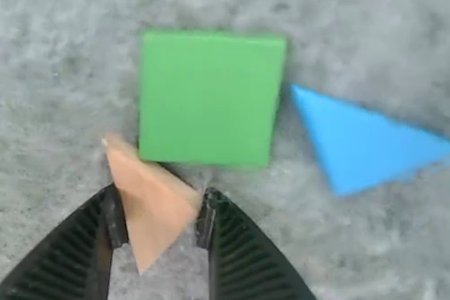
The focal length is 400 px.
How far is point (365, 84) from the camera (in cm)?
10.8
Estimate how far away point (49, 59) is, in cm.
11.3
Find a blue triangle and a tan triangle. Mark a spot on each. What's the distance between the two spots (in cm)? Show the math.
Blue triangle: at (360, 147), depth ≈ 10.8 cm
Tan triangle: at (148, 227), depth ≈ 12.1 cm
Difference across the image ≈ 6.3 cm
Depth difference = 12.1 - 10.8 = 1.3 cm
Distance = √(difference across the image² + depth difference²) = √(6.3² + 1.3²) = 6.4 cm
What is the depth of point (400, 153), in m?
0.108
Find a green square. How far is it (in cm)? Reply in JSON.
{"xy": [211, 99], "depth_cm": 10.7}
